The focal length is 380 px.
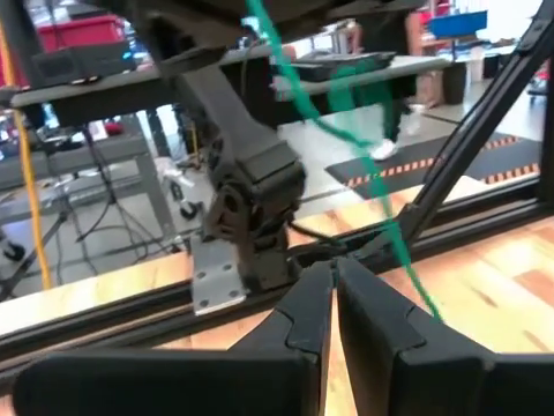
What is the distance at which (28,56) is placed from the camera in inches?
25.61

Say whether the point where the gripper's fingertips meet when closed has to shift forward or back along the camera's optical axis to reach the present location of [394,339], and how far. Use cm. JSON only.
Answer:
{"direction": "back", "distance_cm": 4.7}

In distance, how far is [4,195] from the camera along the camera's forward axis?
2232mm

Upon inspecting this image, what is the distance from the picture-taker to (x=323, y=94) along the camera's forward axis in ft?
2.294

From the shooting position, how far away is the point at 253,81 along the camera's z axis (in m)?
0.675

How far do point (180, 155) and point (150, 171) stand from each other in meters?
1.743

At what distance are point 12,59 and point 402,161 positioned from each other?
2.511 m

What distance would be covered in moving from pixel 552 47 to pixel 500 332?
28.4 cm

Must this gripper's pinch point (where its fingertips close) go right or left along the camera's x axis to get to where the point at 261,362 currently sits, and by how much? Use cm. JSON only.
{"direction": "left", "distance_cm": 1.9}

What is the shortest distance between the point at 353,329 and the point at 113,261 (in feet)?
7.731

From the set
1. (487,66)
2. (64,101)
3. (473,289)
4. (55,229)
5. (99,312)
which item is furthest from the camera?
(487,66)

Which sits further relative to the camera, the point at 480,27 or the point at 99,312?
the point at 480,27

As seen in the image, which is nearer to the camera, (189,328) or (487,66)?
(189,328)

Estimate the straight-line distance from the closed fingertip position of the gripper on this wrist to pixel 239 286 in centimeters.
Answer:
29.9

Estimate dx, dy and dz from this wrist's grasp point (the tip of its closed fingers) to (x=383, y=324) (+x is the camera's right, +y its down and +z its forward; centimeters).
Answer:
(0.1, 0.1, -4.2)

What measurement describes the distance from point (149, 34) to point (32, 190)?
2.283ft

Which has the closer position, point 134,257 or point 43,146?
point 43,146

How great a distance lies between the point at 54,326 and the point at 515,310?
45.3 centimetres

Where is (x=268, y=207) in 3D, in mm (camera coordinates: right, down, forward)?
(-7, 0, 340)

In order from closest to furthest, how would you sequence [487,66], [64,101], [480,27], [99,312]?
1. [99,312]
2. [64,101]
3. [480,27]
4. [487,66]

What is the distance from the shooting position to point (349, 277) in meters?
0.089

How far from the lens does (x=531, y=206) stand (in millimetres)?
431

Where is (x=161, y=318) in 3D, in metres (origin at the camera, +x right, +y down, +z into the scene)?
(-0.116, 0.111, 0.382)

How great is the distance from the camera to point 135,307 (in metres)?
0.411

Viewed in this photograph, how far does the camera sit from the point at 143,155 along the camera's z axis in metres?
1.848

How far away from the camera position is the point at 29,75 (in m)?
0.657

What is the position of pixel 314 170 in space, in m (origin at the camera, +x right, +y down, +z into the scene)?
(0.304, -0.298, 2.977)
